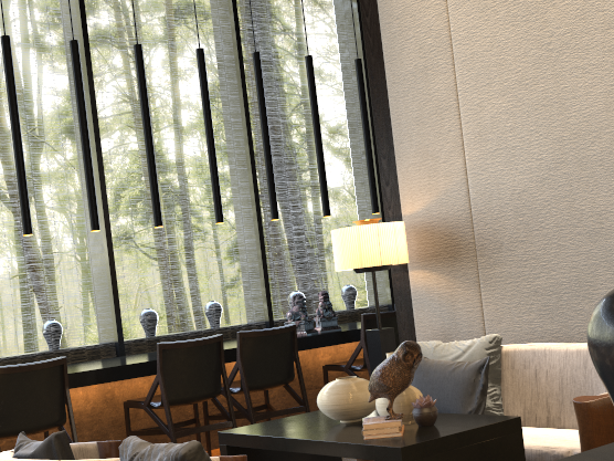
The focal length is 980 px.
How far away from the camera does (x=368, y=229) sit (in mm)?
4803

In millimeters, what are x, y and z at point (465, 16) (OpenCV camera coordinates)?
(755, -1019, 4772)

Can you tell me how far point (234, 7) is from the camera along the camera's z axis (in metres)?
8.81

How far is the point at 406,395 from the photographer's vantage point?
342 cm

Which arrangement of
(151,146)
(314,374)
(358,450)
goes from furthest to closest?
1. (314,374)
2. (151,146)
3. (358,450)

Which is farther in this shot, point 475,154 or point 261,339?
point 261,339

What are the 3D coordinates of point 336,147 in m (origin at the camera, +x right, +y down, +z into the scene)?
(0.28, -0.79, 9.44)

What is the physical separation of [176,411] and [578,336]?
315 centimetres

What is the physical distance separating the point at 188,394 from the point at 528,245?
234cm

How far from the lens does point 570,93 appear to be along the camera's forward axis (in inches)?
170

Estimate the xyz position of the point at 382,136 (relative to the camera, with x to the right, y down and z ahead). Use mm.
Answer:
(400, -495, 5243)

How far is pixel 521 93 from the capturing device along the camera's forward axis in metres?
4.53

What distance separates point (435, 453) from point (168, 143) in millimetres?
5616

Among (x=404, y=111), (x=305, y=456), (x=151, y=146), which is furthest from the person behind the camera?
(x=151, y=146)

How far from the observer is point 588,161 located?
168 inches

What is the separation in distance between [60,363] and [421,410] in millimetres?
2592

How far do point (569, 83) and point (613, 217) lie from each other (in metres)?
0.62

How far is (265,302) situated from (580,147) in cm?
473

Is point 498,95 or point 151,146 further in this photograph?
point 151,146

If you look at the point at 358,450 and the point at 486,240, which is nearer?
the point at 358,450

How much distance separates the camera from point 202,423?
6.70 metres

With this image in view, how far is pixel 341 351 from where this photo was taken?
24.8 feet

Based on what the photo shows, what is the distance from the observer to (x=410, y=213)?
512 cm
